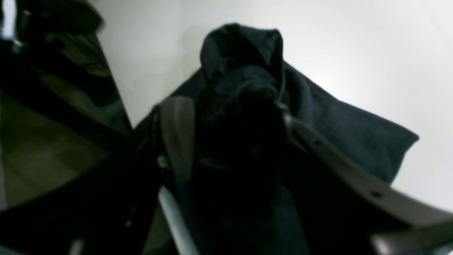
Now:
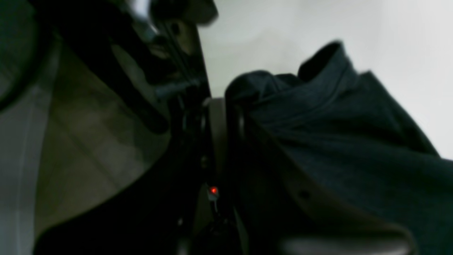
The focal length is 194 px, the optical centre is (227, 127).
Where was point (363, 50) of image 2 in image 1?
[237, 18]
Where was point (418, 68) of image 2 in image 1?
[280, 24]
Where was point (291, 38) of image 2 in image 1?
[178, 21]
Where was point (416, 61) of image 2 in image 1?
[279, 19]
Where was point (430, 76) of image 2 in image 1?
[290, 28]
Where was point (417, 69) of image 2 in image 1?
[280, 25]
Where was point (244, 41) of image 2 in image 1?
[138, 33]
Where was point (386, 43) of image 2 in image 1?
[255, 9]
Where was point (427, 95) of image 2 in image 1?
[289, 43]
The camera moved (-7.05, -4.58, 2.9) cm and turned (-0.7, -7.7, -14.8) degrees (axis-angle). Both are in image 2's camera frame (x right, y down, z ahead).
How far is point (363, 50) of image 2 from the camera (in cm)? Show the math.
In image 1: (237, 18)
Lens distortion: small
Without the rotation = (237, 18) rotated by (0.7, 7.7, 14.8) degrees = (292, 22)
Shift in x = 292 - 363 = -71 px
Pixels from centre = 292 - 227 = 65 px
Depth = (focal length · move right - pixels from centre · move ahead) / shift = (194 · (-7.05) - 65 · 2.9) / (-71) = (-1367.7 - 188.5) / (-71) = -1556.2 / (-71) = 21.9 cm
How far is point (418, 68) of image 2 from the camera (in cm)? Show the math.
In image 1: (280, 24)
Lens distortion: small
Without the rotation = (280, 24) rotated by (0.7, 7.7, 14.8) degrees = (337, 37)
Shift in x = 337 - 418 = -81 px
Pixels from centre = 337 - 227 = 110 px
Depth = (focal length · move right - pixels from centre · move ahead) / shift = (194 · (-7.05) - 110 · 2.9) / (-81) = (-1367.7 - 319) / (-81) = -1686.7 / (-81) = 20.8 cm
